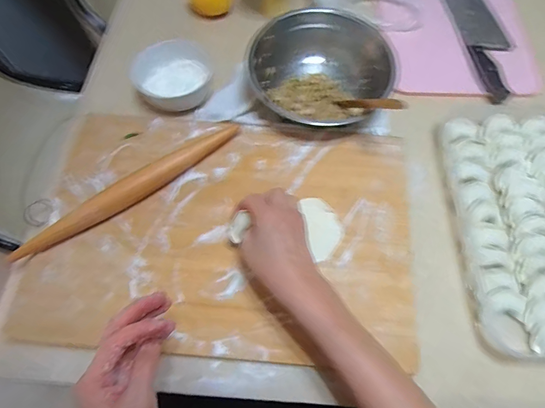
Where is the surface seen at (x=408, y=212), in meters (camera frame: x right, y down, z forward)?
(0.179, 0.011, 0.449)

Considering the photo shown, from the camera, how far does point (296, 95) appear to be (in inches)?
20.81

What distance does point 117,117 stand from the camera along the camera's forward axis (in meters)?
0.513

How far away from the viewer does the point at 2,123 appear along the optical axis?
2.680 feet

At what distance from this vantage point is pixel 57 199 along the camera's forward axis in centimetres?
46.4

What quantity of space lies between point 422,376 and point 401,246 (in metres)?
0.148

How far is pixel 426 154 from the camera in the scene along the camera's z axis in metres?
0.487

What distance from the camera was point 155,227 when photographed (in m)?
0.446

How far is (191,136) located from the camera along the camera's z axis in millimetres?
502

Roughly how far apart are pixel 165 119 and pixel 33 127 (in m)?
0.540

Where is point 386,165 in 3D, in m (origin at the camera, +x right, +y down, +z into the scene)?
(0.159, -0.054, 0.480)

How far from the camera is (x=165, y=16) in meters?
0.679

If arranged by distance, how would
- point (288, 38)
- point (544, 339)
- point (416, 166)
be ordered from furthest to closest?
point (288, 38) → point (416, 166) → point (544, 339)

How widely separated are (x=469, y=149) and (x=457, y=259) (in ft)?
0.534

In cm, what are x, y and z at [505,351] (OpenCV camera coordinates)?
(26.5, 16.9, 38.2)

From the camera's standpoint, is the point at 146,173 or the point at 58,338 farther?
the point at 146,173

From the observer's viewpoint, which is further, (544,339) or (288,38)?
(288,38)

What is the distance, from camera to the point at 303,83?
53.4 cm

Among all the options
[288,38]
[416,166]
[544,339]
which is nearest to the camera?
[544,339]

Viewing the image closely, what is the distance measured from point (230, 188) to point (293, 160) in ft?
0.309

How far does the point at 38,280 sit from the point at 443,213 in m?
0.512

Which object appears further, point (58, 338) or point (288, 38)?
point (288, 38)

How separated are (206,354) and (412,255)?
10.64 inches
